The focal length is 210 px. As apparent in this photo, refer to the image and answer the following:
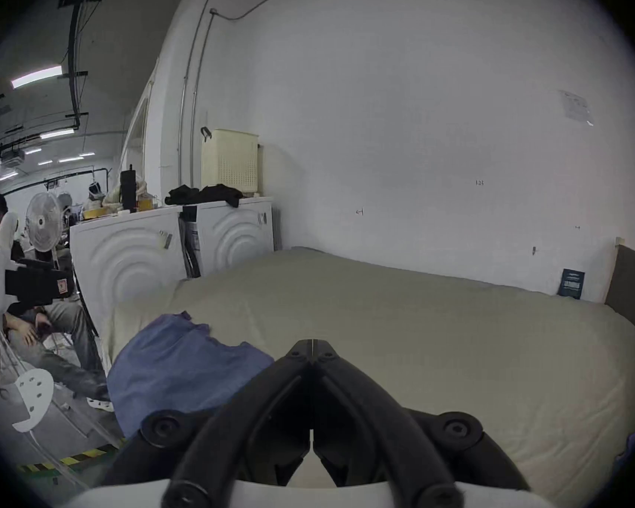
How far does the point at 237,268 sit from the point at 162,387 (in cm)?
72.9

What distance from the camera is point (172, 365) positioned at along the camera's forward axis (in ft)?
1.191

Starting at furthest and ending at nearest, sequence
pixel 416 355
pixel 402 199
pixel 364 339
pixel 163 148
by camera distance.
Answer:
1. pixel 163 148
2. pixel 402 199
3. pixel 364 339
4. pixel 416 355

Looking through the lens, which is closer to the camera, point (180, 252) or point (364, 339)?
point (364, 339)

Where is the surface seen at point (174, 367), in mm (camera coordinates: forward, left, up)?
(359, 319, -256)

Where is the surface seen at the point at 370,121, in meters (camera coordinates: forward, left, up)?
(1.000, -0.297, 0.735)

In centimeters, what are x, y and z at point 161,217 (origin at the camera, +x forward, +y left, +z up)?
(79.4, 72.1, 16.8)

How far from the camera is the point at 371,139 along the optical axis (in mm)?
1027

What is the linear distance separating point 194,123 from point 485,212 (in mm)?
2294

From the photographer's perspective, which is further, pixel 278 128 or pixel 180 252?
pixel 278 128

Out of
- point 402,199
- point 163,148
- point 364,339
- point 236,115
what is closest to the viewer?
point 364,339

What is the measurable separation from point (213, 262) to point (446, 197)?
1.259m

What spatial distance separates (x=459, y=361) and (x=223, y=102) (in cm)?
257.7

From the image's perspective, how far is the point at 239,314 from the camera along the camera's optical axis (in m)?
0.610

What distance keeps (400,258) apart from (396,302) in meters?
0.477

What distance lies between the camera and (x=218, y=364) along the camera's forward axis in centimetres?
39.7

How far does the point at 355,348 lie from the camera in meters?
0.467

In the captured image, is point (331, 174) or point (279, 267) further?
point (331, 174)

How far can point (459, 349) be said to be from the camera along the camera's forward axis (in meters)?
0.416

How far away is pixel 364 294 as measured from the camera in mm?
740

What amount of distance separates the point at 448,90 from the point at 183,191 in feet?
5.283

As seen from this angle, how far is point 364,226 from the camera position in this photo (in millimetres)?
1181

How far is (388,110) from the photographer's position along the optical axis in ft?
3.046
